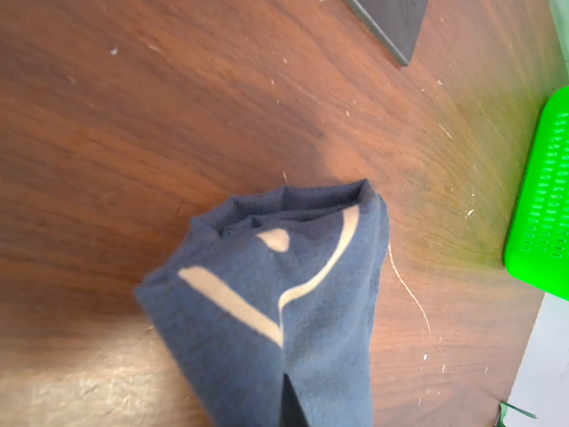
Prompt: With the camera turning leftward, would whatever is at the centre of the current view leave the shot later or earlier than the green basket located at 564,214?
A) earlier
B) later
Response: B)

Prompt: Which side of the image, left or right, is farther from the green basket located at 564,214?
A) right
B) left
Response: B)

